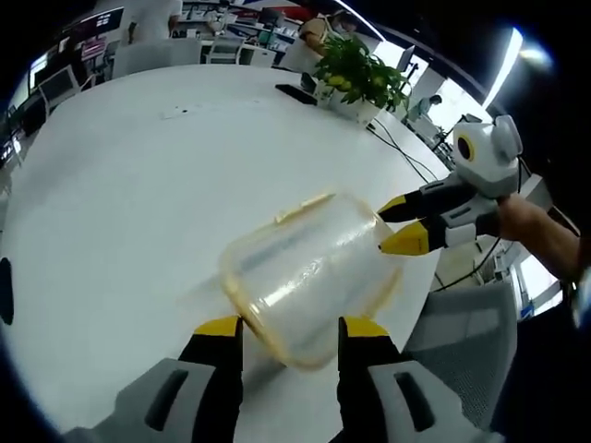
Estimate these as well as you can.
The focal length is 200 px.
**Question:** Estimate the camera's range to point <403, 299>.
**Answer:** 25.2 centimeters.

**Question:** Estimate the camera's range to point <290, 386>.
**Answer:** 14.2 centimeters.

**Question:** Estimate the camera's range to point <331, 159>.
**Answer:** 39.2 centimeters.

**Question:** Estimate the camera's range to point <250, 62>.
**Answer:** 221.7 centimeters.

